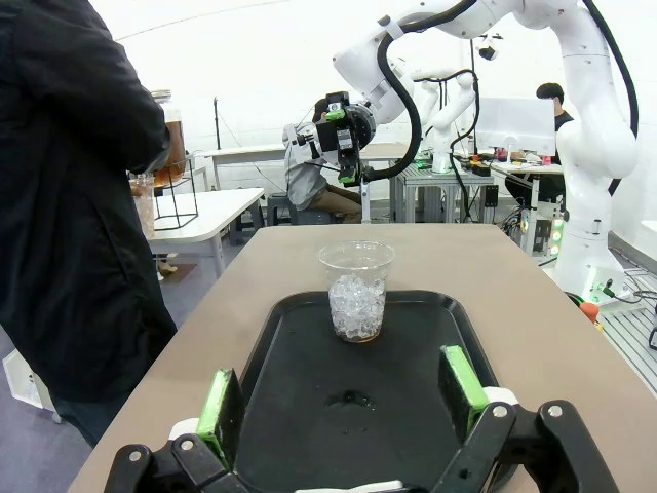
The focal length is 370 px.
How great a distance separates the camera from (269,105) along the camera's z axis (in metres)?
3.800

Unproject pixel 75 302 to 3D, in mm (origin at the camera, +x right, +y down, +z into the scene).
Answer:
(-319, 62, 389)

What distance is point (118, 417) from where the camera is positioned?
32.8 cm

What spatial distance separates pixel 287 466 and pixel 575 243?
0.716 m

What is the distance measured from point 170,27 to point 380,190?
3.146 meters

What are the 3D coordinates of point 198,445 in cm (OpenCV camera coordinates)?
(-3.6, 5.3, 9.0)

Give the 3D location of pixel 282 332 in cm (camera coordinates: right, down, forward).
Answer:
(-6.1, 10.4, 47.9)

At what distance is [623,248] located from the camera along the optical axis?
8.462ft

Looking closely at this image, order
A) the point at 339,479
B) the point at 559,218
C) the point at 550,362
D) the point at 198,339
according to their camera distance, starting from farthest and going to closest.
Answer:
1. the point at 559,218
2. the point at 198,339
3. the point at 550,362
4. the point at 339,479

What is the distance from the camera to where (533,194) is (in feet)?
7.459

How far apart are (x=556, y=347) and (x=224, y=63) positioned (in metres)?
4.238

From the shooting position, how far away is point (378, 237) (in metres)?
0.799

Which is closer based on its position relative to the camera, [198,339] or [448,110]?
[198,339]

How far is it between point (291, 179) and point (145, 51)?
305.8 cm

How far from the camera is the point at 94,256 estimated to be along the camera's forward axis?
406 mm

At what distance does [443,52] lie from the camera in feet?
11.160

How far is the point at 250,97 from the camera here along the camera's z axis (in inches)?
149.07

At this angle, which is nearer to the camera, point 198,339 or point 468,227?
point 198,339

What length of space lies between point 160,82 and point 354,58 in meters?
4.142

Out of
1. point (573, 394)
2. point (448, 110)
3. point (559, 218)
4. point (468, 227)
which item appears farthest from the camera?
point (559, 218)

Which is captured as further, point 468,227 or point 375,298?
point 468,227

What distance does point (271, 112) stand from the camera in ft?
12.557

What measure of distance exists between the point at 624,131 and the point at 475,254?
1.308 ft
